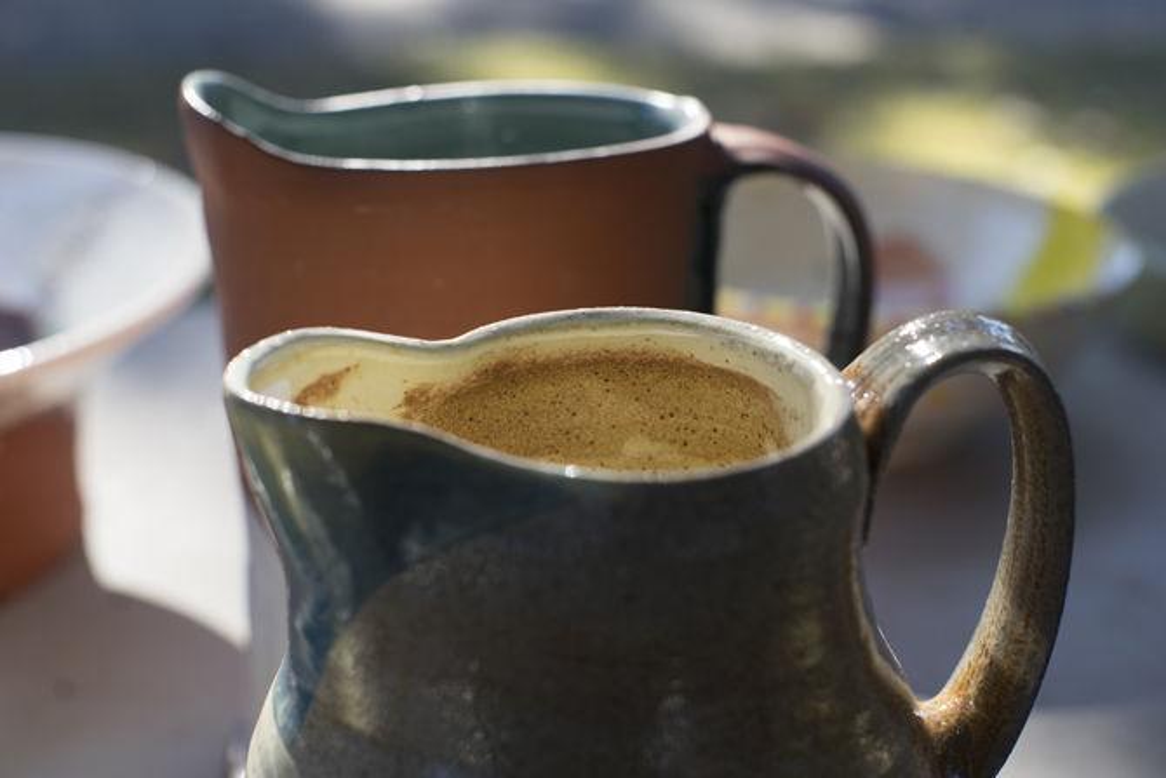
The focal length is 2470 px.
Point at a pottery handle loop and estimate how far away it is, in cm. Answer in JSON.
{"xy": [834, 216], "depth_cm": 54.3}
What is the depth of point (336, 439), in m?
0.37
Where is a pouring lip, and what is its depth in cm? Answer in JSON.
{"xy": [547, 322], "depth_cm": 41.3}
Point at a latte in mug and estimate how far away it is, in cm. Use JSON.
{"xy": [594, 408], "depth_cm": 42.7}
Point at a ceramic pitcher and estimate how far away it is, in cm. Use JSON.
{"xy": [482, 202], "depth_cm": 47.9}
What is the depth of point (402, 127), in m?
0.55
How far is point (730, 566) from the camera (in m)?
0.37
